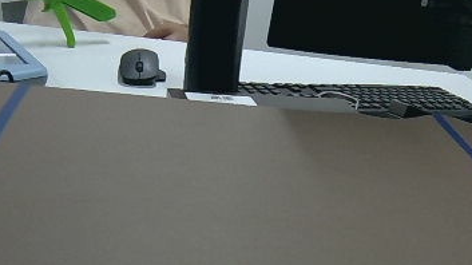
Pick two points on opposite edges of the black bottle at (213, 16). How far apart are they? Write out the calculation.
Physical size ≈ 6.6 cm
Edge pixels: (190, 14), (245, 19)
Size in the image = √((245 - 190)² + (19 - 14)²) = 55 px
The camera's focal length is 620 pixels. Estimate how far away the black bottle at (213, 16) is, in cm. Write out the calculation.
Depth = focal length × physical size / size in the image = 620 × 6.6 / 55 = 74.4 cm
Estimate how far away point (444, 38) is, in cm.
74.9
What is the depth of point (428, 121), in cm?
64.6
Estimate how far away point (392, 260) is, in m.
0.38
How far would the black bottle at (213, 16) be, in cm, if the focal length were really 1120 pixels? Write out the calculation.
Depth = focal length × physical size / size in the image = 1120 × 6.6 / 55 = 134.4 cm
